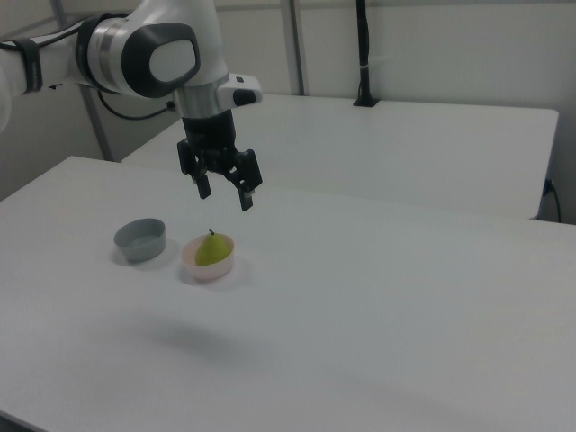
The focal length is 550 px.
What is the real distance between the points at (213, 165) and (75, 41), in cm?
25.8
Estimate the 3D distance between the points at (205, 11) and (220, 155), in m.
0.21
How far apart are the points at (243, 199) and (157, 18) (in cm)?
30.2
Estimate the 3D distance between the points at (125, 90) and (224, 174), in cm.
21.0
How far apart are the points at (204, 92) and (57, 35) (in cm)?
20.0
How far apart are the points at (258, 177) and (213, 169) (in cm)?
7.7
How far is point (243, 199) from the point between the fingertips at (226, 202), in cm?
5.5
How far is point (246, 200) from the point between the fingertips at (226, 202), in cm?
5.7
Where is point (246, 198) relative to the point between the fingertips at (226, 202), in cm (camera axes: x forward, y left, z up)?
-4.6, -3.6, 0.5
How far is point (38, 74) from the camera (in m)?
0.68
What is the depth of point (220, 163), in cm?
84.1
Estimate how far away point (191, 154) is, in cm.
89.0
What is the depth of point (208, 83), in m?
0.76
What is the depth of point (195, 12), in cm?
70.9
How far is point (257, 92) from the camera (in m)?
0.79
